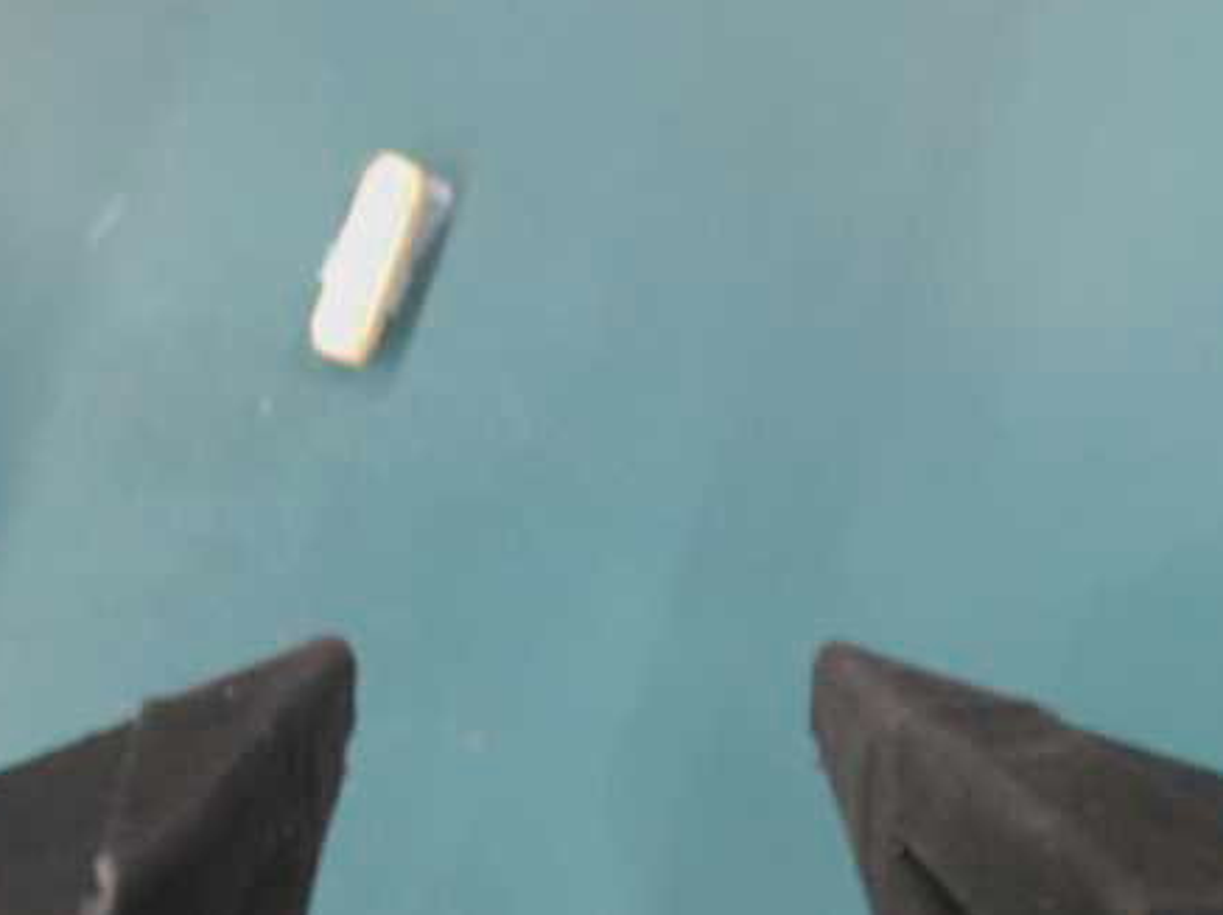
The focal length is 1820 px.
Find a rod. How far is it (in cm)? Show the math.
Position in the image: (368, 258)
Endpoints: (339, 368), (422, 160)
Size in pixels = sqrt((422 - 339)^2 + (368 - 160)^2) = 224 px
Physical size: about 2.5 cm
Distance from the camera = focal length * physical size / size in pixels = 1820 * 2.5 / 224 = 20.3 cm
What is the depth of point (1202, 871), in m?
0.09
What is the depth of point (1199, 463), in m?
0.22
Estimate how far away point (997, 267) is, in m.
0.22
